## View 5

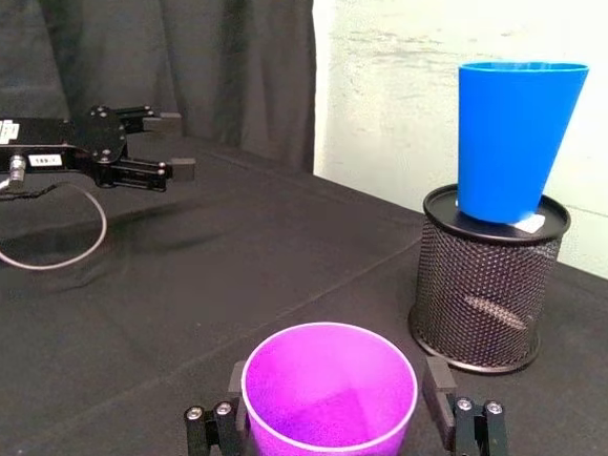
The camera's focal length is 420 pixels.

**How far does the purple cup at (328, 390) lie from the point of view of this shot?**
Around 16.5 centimetres.

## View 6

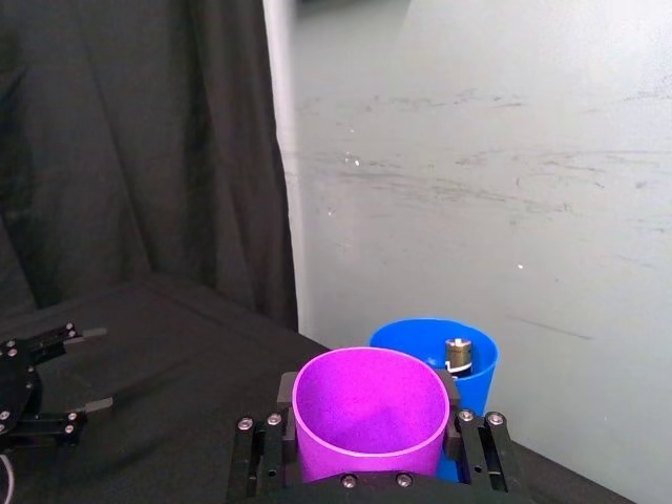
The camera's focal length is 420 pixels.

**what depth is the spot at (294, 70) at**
Around 82.6 centimetres.

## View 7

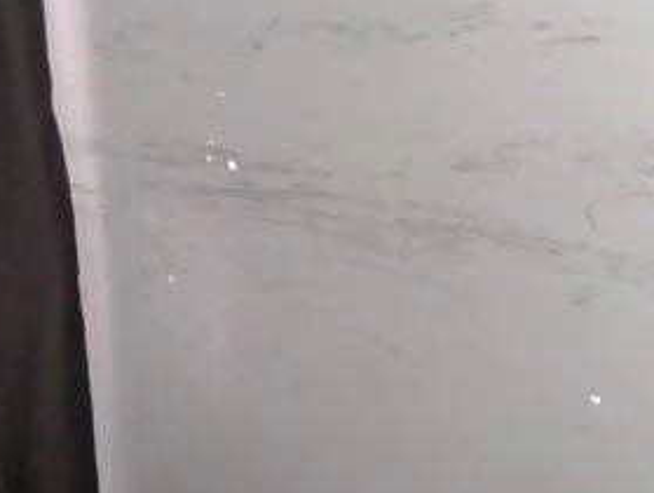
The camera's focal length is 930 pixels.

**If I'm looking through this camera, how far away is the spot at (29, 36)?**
Around 83.6 centimetres.

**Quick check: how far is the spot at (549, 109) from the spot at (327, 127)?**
Around 17.4 centimetres.

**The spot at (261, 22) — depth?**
Around 74.6 centimetres.

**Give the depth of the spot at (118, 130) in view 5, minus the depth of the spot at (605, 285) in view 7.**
-27.8 centimetres.

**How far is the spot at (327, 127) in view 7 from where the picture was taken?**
Around 73.2 centimetres.

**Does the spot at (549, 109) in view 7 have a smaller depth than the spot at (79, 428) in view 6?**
No.

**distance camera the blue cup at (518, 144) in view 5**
Around 20.7 centimetres.

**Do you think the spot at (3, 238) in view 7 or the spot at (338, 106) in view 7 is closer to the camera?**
The spot at (338, 106) in view 7.

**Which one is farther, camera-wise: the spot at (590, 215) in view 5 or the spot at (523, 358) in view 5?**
The spot at (590, 215) in view 5.

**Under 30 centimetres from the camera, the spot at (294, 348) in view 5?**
Yes.

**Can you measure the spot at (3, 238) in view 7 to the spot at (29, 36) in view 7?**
Around 18.7 centimetres.

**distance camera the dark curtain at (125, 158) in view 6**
Around 73.2 centimetres.

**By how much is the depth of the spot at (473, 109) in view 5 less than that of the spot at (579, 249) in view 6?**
34.4 centimetres.

